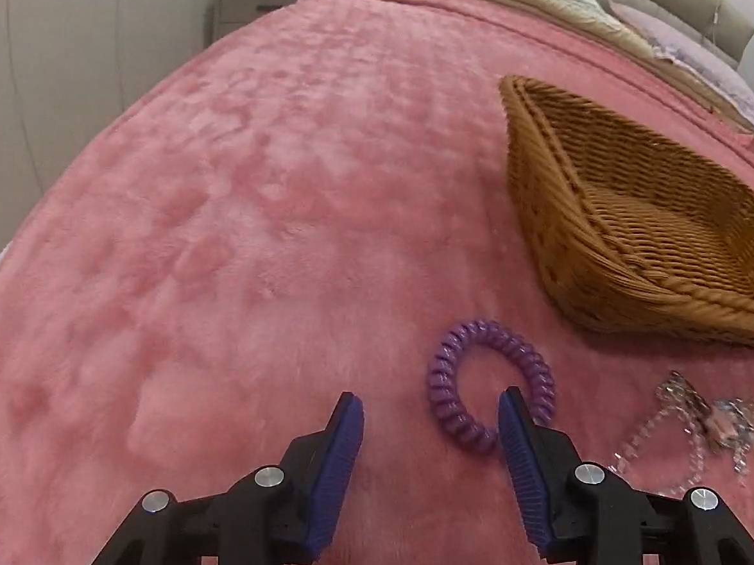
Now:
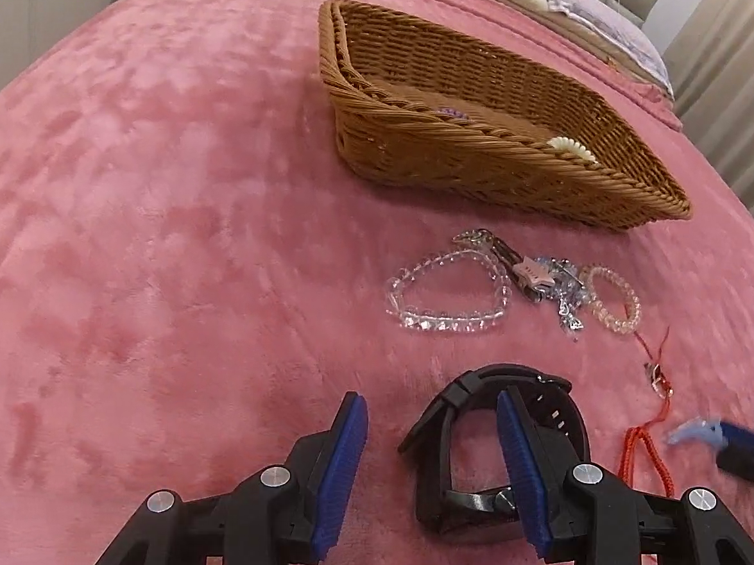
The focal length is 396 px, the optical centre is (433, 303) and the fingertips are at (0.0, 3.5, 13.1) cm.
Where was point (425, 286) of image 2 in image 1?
[640, 458]
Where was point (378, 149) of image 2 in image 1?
[605, 304]
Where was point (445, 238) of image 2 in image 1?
[650, 392]
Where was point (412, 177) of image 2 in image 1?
[622, 326]
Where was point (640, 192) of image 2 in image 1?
out of view
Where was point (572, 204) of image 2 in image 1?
[745, 335]
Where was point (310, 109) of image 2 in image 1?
[496, 217]
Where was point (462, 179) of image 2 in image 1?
[666, 325]
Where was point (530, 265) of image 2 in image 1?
[718, 417]
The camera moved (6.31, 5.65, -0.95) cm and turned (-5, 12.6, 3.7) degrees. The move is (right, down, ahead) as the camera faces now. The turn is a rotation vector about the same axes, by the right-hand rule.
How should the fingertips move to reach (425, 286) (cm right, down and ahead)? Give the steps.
In image 1: (640, 458)
Lens distortion: too large to triangulate
Estimated depth ≈ 17.7 cm
Right of the camera = (x - centre x) · depth / focal length = (425 - 433) · 17.7 / 396 = -0.4 cm
Down from the camera = (y - centre y) · depth / focal length = (286 - 303) · 17.7 / 396 = -0.8 cm
From the fingertips = (right, down, depth) - fingertips = (-0.4, -0.8, 17.7) - (0.0, 3.5, 13.1) = (-0.4, -4.3, 4.6) cm
Would the fingertips close on that exact spot? no
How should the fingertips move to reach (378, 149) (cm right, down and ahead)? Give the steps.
In image 1: (605, 304)
Lens distortion: too large to triangulate
Estimated depth ≈ 17.7 cm
Right of the camera ≈ -2.6 cm
Down from the camera ≈ -7.3 cm
From the fingertips = (right, down, depth) - fingertips = (-2.6, -7.3, 17.7) - (0.0, 3.5, 13.1) = (-2.6, -10.8, 4.6) cm
Would the fingertips close on that exact spot? no
